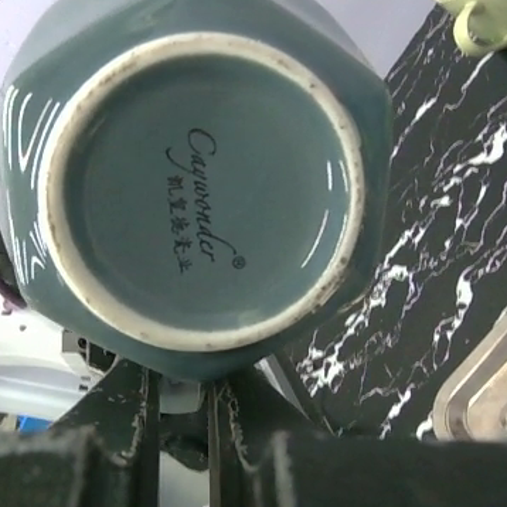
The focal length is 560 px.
- depth to the grey-blue mug at x=191, y=139: 80 mm.
